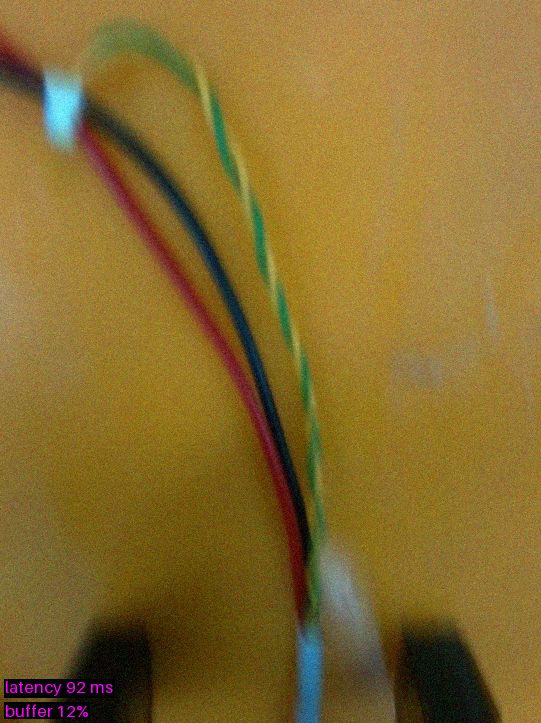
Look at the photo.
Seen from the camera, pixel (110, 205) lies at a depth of seventy-two millimetres.
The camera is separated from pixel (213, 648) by one hundred millimetres.
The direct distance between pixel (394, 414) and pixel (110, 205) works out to forty-nine millimetres.
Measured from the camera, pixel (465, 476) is eighty-nine millimetres away.
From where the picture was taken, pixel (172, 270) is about seventy-four millimetres away.
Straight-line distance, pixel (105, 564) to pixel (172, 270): fifty-one millimetres.
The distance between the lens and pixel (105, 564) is ninety-two millimetres.
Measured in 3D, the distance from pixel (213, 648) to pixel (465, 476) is fifty-four millimetres.
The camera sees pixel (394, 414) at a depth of eighty-four millimetres.
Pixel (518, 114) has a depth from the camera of seventy millimetres.
